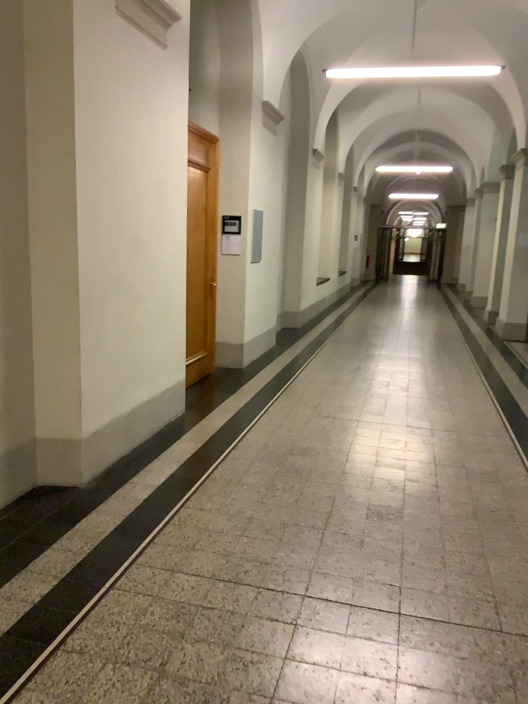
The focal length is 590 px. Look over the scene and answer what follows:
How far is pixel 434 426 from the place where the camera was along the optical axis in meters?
4.87

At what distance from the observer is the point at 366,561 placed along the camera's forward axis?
9.27 feet

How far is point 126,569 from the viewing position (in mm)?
2662

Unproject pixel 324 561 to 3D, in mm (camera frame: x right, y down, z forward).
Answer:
(296, 1042, 2816)

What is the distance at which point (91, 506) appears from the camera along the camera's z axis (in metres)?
3.28

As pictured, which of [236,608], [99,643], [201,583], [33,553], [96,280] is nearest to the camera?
[99,643]

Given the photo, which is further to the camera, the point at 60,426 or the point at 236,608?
the point at 60,426

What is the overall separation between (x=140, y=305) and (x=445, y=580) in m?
2.64

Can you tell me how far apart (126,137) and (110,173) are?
0.34 m

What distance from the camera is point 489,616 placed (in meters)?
2.45

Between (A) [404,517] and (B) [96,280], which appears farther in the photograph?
(B) [96,280]

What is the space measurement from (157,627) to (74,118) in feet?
8.57

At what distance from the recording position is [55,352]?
3.37 metres

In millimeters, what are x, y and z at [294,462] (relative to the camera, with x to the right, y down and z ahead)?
(216, 814, 4047)

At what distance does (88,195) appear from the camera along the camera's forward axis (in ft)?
11.1

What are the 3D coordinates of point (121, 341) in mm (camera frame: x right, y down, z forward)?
(-952, -22, 3928)

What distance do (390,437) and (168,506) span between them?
6.57ft

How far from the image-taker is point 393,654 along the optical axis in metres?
2.19

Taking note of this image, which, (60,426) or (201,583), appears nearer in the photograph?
(201,583)

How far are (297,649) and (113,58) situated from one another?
3.32 m

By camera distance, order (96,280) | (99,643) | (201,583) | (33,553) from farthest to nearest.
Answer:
(96,280) > (33,553) > (201,583) > (99,643)

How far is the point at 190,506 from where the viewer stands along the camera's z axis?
333 cm

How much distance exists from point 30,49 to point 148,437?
265cm
